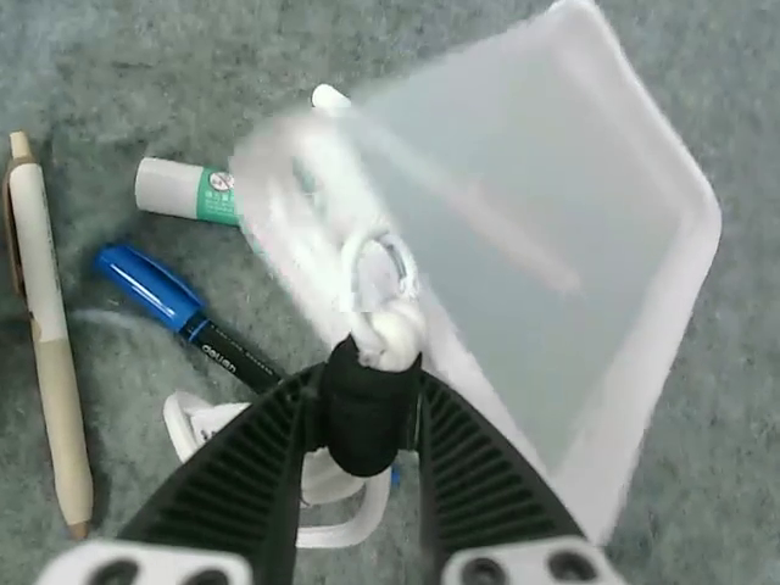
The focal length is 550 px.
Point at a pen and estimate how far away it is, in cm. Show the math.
Location: (148, 280)
Edges: (176, 332), (201, 301)
Span in the image = √((201 - 176)² + (332 - 301)²) = 40 px
Physical span ≈ 1.5 cm
Distance = focal length × physical span / span in the image = 550 × 1.5 / 40 = 20.6 cm
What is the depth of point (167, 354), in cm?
20.9
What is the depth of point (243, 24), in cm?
25.4
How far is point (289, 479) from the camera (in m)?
0.094
